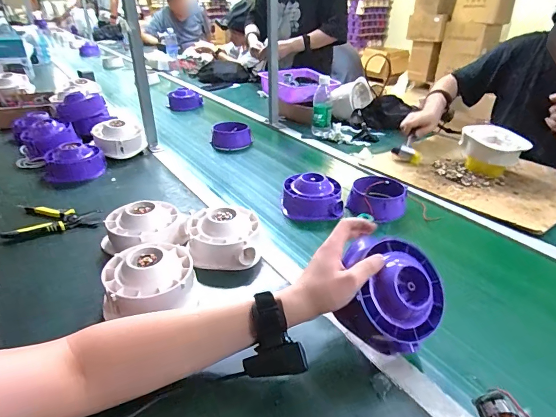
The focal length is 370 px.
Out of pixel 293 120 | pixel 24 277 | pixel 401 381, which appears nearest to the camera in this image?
pixel 401 381

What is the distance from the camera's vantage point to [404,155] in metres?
1.044

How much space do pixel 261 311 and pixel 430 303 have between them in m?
0.211

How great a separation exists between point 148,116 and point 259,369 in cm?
94.2

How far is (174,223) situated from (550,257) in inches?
27.18

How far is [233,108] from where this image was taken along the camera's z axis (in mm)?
1537

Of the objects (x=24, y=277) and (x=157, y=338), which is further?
(x=24, y=277)

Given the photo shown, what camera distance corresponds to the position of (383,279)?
45.4 cm

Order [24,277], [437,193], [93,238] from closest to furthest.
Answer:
[24,277]
[93,238]
[437,193]

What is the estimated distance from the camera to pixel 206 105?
1.574 meters

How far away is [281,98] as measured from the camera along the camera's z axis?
135.9 centimetres

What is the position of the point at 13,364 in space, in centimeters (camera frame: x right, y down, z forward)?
(-23.9, 14.0, 32.7)

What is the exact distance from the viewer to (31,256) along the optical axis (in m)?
0.644

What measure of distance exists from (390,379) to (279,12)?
1639 millimetres

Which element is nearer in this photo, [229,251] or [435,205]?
[229,251]

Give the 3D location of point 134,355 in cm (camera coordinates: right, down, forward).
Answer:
(-15.6, 16.0, 39.6)

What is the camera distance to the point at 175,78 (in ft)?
6.591

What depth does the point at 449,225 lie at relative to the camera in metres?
0.777

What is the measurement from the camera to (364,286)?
0.449 meters

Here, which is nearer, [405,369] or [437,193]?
[405,369]

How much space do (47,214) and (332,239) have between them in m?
0.609

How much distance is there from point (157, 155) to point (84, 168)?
21.9 centimetres

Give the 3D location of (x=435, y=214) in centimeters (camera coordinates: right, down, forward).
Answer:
(33.9, 1.3, 80.4)
